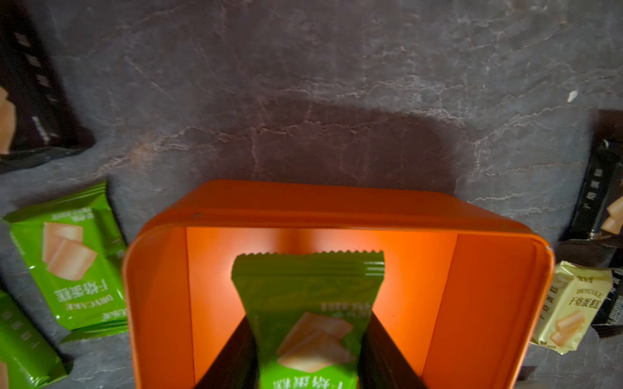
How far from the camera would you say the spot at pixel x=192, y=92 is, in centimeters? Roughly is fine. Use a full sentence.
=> Looking through the camera, the spot at pixel x=192, y=92 is about 12 centimeters away.
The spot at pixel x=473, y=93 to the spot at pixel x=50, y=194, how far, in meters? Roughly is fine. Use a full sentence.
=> The real-world distance between the spot at pixel x=473, y=93 and the spot at pixel x=50, y=194 is approximately 0.26 meters.
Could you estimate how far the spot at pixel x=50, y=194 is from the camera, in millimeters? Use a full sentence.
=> The spot at pixel x=50, y=194 is at a depth of 124 millimeters.
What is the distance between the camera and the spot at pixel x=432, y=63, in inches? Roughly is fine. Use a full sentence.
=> Relative to the camera, the spot at pixel x=432, y=63 sits at a depth of 5 inches.
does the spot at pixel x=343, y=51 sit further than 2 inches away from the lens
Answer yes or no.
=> yes
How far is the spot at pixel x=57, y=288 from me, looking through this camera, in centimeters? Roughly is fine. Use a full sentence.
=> From the lens, the spot at pixel x=57, y=288 is about 12 centimeters away.
